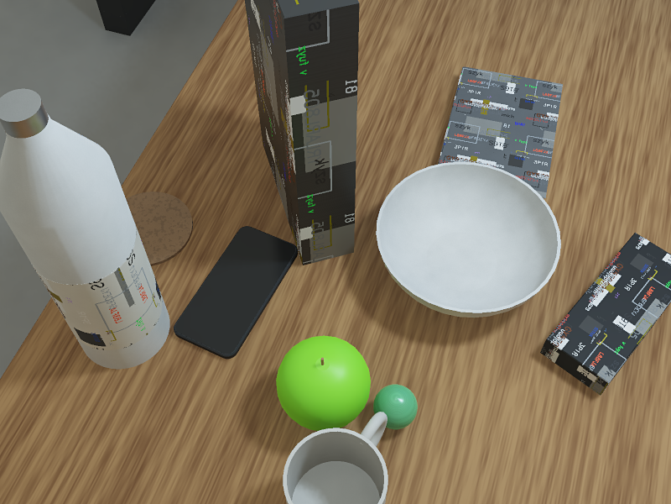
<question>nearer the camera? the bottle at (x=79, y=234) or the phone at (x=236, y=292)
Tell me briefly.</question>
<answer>It's the bottle.</answer>
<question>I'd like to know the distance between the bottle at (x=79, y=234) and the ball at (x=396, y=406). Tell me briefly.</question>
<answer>It's about 304mm.</answer>
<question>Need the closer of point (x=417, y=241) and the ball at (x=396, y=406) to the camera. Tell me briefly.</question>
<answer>The ball at (x=396, y=406) is nearer the lens.</answer>
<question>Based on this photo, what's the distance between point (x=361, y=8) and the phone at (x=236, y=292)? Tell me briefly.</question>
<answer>About 456mm, straight-line.</answer>
